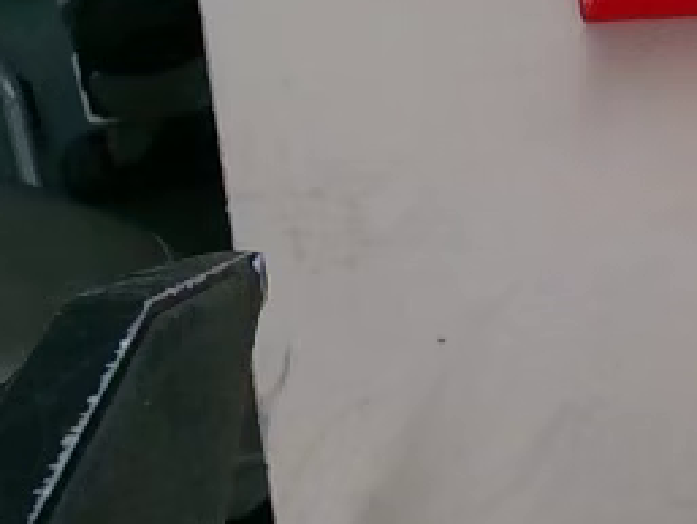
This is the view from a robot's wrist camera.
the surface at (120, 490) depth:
71 millimeters
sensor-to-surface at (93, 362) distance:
73 millimeters
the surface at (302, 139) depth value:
227 millimeters
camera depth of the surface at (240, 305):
99 millimeters
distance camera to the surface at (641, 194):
223 millimeters
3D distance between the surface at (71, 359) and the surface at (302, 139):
156 millimeters
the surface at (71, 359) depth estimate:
74 millimeters
